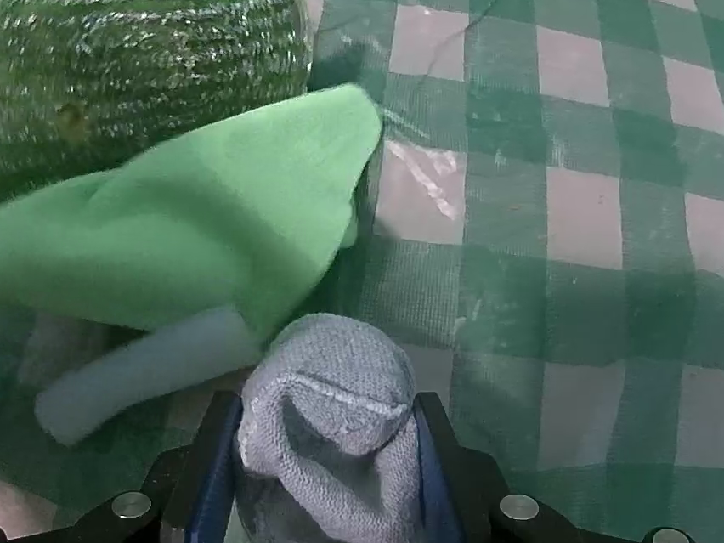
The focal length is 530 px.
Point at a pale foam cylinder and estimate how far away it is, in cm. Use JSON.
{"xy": [150, 371], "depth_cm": 13.6}
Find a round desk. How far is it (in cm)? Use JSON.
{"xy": [643, 150], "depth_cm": 17.1}
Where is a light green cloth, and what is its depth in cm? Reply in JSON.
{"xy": [195, 229], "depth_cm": 13.5}
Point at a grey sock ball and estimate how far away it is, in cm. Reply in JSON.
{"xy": [330, 456], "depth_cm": 9.5}
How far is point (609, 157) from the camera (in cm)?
17.1
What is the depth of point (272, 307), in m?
0.146
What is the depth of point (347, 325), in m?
0.111
